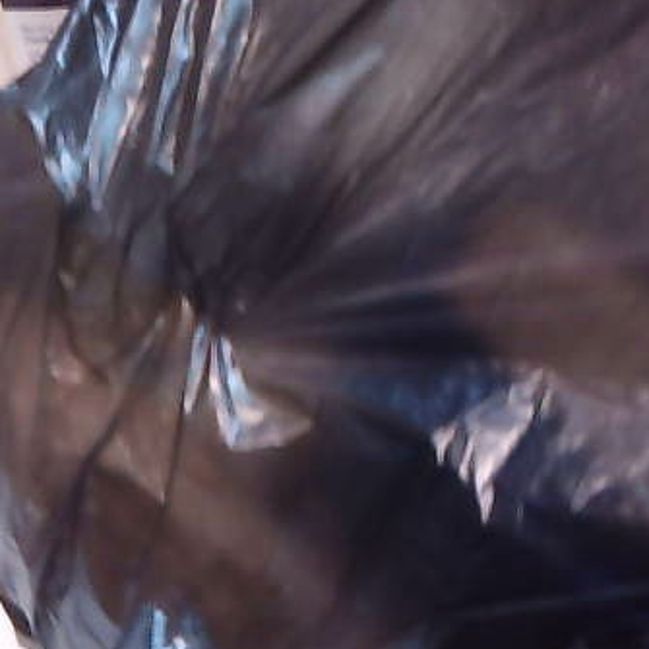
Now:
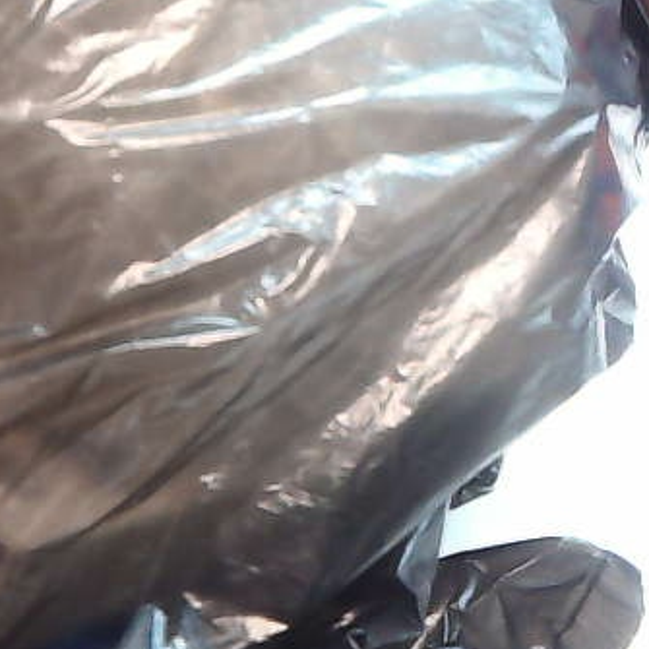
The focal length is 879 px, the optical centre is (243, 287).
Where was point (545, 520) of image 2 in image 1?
out of view
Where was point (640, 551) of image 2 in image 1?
out of view
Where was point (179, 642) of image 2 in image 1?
on the gripper
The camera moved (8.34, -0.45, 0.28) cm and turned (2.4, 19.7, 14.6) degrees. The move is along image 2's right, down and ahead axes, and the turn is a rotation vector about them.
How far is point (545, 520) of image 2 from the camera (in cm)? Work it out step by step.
In image 1: out of view, so can't triangulate
Estimated depth ≈ 23.7 cm
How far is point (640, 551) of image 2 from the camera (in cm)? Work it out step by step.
In image 1: out of view, so can't triangulate
Estimated depth ≈ 22.9 cm
